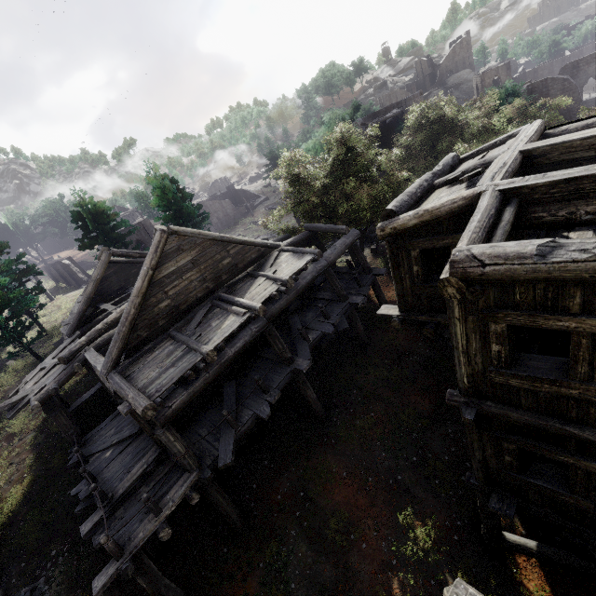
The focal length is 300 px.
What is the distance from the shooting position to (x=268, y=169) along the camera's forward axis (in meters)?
60.8

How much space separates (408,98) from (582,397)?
32.9m

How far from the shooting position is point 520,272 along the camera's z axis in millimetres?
3820

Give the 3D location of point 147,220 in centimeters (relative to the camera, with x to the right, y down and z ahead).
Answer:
(-2232, -1154, 4422)

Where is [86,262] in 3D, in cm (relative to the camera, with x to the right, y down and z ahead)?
(-3883, -657, 5462)

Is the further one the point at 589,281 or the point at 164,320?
the point at 164,320

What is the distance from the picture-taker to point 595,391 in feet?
13.3

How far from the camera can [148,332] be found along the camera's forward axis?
1041 cm

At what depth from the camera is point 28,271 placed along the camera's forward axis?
2952 centimetres

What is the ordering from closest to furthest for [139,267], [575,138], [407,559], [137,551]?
[575,138] < [137,551] < [407,559] < [139,267]

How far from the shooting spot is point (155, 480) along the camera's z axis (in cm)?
941

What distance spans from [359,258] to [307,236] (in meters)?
2.95

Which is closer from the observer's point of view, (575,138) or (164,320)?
(575,138)

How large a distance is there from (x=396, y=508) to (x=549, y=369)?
24.8 ft

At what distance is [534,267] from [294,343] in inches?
380

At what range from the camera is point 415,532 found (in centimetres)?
853

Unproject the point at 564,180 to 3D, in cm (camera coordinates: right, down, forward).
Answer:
(423, -187, 472)

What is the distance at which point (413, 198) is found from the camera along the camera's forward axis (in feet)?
25.2

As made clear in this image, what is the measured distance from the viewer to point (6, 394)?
21.2 meters

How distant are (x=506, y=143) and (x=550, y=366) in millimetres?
6752

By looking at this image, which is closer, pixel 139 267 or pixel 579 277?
pixel 579 277

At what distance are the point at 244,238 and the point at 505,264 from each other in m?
10.4

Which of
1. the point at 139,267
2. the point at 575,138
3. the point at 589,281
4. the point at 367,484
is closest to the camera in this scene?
the point at 589,281
